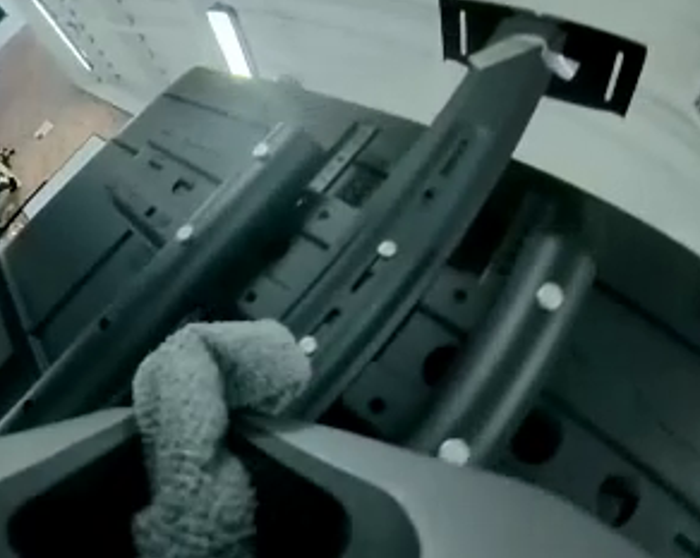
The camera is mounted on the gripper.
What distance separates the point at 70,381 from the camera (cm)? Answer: approx. 20.6 cm
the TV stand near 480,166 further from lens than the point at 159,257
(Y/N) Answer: Y
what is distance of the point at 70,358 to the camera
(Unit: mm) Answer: approx. 207 mm
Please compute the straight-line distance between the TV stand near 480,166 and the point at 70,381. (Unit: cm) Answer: approx. 35.1 cm
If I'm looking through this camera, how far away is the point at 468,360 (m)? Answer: approx. 0.199 m
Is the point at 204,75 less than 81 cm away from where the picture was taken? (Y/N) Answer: Y
